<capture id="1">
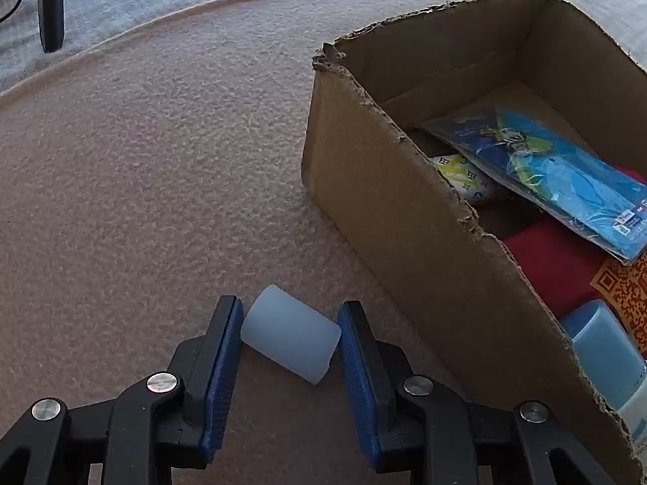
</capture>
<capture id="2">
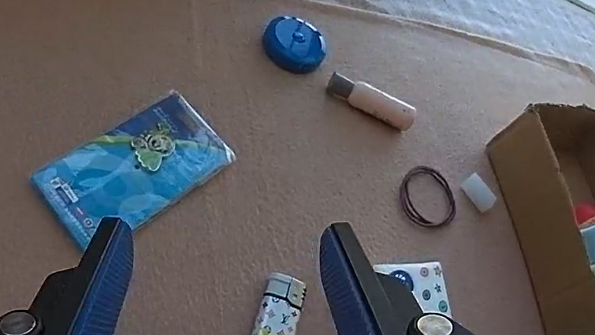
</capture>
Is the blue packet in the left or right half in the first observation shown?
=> right
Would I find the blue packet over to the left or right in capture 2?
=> left
